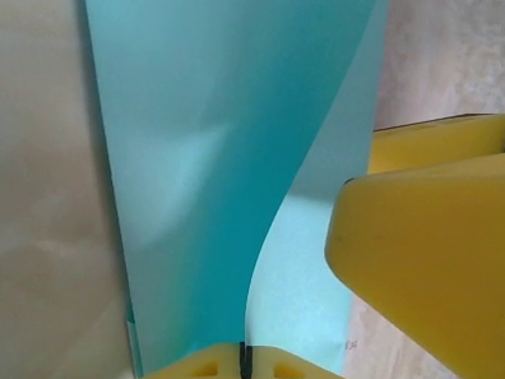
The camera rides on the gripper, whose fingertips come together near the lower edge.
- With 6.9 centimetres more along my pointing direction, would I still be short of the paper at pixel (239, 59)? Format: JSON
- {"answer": false}
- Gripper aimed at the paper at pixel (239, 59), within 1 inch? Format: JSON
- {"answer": false}
